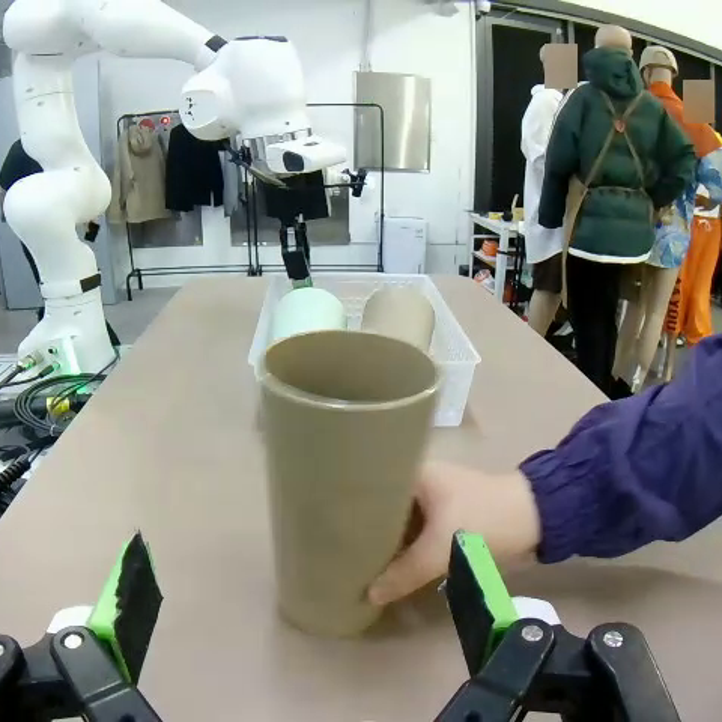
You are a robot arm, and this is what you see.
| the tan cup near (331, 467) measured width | 0.066 m |
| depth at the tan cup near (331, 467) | 0.224 m |
